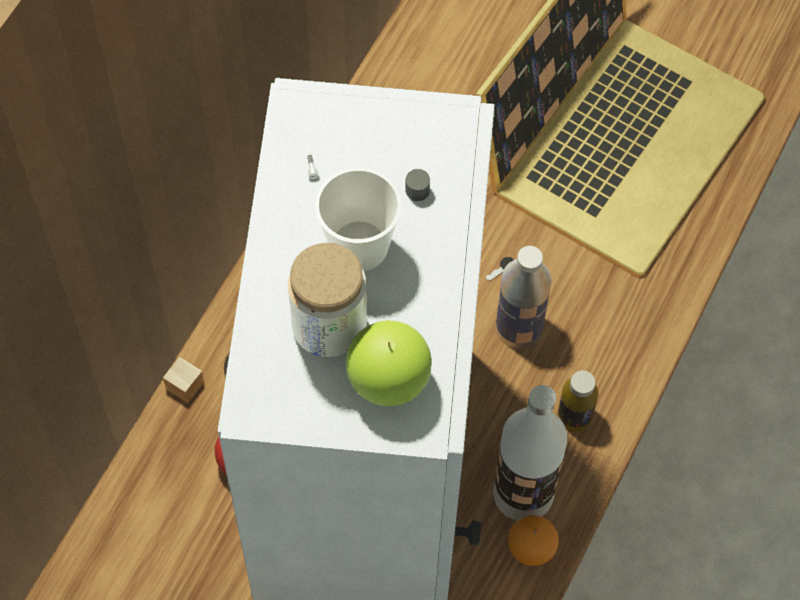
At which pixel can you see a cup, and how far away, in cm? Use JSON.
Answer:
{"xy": [359, 213], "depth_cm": 179.3}

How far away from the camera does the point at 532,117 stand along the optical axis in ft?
8.148

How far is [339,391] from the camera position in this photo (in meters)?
1.727

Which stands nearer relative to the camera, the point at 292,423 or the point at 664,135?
the point at 292,423

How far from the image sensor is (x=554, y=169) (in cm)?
250.7

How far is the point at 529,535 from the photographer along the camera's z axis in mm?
2227

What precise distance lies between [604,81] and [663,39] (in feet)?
0.375

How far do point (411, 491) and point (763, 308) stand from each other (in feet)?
5.618

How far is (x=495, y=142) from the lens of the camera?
241.5 cm

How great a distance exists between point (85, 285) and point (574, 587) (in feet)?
3.277

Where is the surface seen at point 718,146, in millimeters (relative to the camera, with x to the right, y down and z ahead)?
(438, -211, 2528)

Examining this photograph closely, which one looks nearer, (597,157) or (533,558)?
(533,558)

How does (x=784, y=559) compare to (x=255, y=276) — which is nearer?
(x=255, y=276)

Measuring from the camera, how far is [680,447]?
10.599 ft

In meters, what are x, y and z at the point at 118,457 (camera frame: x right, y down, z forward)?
(-0.356, 0.199, 2.327)

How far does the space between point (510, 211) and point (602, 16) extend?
305 millimetres

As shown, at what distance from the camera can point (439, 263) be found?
178.8 centimetres

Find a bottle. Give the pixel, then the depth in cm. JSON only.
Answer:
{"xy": [523, 299], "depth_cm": 227.5}

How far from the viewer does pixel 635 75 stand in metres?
2.578
